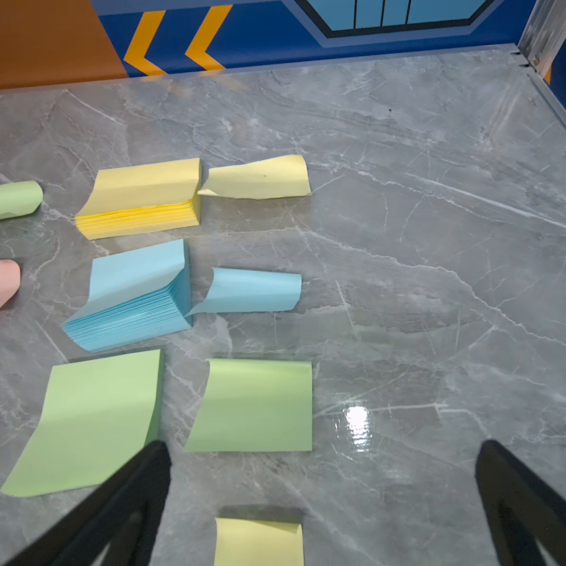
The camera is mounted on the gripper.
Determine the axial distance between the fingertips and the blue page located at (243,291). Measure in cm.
16.4
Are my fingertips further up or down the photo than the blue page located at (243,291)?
down
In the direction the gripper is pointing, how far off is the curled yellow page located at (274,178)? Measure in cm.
26.8
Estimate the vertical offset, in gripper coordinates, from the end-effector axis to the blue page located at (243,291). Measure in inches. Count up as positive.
-1.5
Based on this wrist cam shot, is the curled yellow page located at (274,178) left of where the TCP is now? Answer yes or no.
yes
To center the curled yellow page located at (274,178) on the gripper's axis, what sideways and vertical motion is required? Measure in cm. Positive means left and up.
+5.2, +2.7
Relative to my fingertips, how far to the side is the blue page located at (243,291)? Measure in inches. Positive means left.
+2.6
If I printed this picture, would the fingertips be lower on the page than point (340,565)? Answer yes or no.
no
